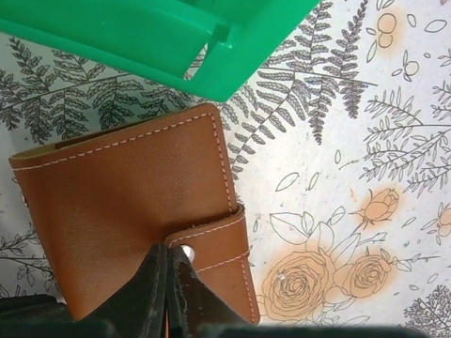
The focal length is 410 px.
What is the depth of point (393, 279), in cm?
21.9
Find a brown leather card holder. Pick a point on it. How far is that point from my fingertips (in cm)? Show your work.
Where the fingertips would meet: at (168, 255), depth ≈ 14.9 cm
Brown leather card holder: at (126, 187), depth ≈ 14.9 cm
Forward = object depth - fingertip depth = 14.9 - 14.9 = 0.0 cm
Right of the fingertips ≈ -1.5 cm
Down from the fingertips ≈ -2.5 cm
Straight-line distance = √(forward² + right² + down²) = √(0.0² + (-1.5)² + (-2.5)²) = 2.9 cm
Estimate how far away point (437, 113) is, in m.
0.187
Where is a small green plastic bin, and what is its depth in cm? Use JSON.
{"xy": [134, 22], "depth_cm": 10.6}
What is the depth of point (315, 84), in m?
0.168
